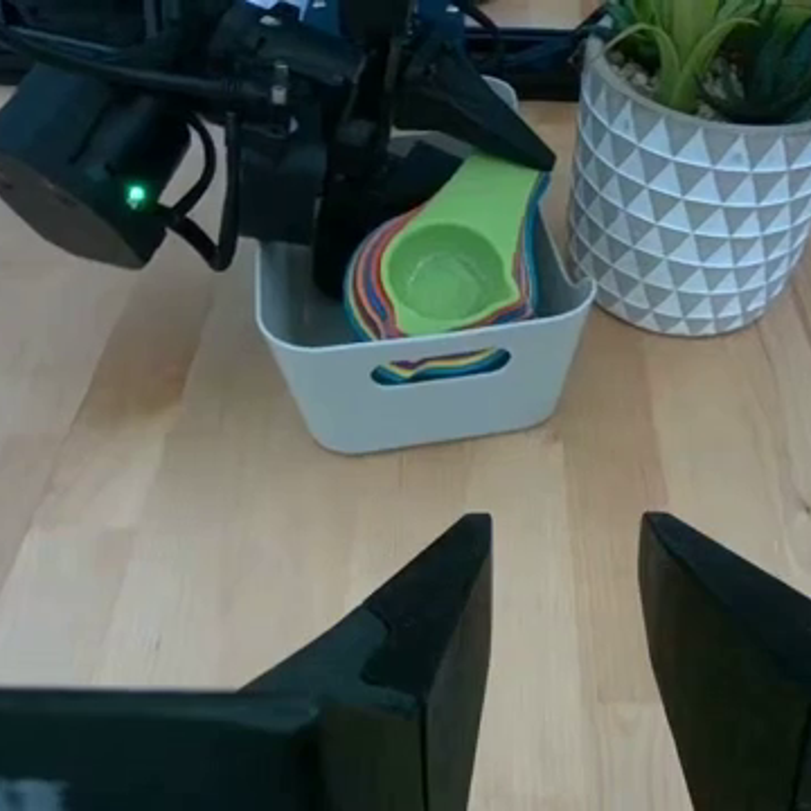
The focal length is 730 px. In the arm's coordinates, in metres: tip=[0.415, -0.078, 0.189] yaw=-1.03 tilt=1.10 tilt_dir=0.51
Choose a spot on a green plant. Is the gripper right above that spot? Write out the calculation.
Green plant: pixel (787, 68)
Going straight down, the gripper lands: below the image
Offset right in the image ≈ 0.113 m
Offset up in the image ≈ 0.251 m
Image right, in the arm's axes = (cos(yaw), sin(yaw)) = (cos(-1.03), sin(-1.03)) = (0.515, -0.857)
Image up, in the arm's axes = (-sin(yaw), cos(yaw)) = (0.857, 0.515)
Move = offset right · image right + offset up · image up = 0.113 · (0.515, -0.857) + 0.251 · (0.857, 0.515) = (0.273, 0.032) m
Target = tip + move = (0.415, -0.078) + (0.273, 0.032) = (0.688, -0.046) m
Distance to move = √(0.273² + 0.032²) = 0.275 m
Lined up (within 0.02 m)? 0.275 ≥ 0.02, so no
